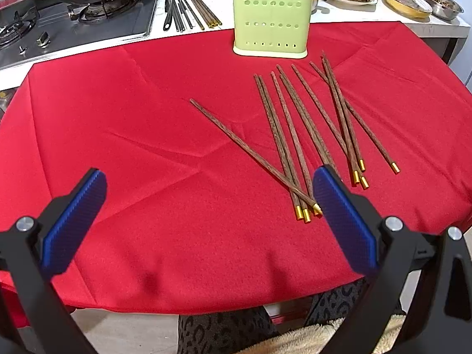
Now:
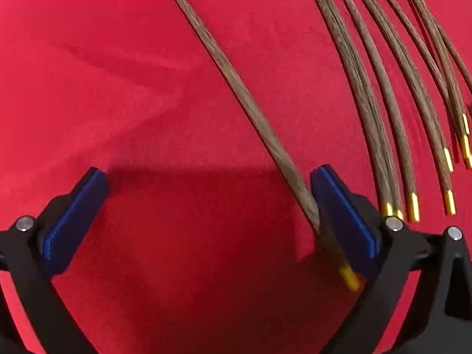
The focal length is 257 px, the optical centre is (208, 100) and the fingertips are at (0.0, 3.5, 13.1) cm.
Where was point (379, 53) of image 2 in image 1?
[299, 138]
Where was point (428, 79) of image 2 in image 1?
[334, 144]
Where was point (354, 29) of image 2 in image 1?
[286, 127]
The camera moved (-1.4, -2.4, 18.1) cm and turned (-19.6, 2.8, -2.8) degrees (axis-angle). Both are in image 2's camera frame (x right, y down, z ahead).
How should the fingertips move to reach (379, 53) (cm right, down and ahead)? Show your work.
Match in image 1: (299, 138)
Lens distortion: too large to triangulate
Depth by eye: about 14.9 cm
Right of the camera: about 11.9 cm
Down from the camera: about -3.3 cm
Offset = (right, down, depth) - fingertips = (11.9, -3.3, 14.9) - (0.0, 3.5, 13.1) = (11.9, -6.8, 1.8) cm
Would closing now pinch that exact spot? no
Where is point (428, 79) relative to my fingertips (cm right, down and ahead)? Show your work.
Match in image 1: (334, 144)
Lens distortion: too large to triangulate
Depth by eye: about 14.0 cm
Right of the camera: about 16.6 cm
Down from the camera: about -1.6 cm
Offset = (right, down, depth) - fingertips = (16.6, -1.6, 14.0) - (0.0, 3.5, 13.1) = (16.6, -5.1, 0.9) cm
Would closing now pinch that exact spot? no
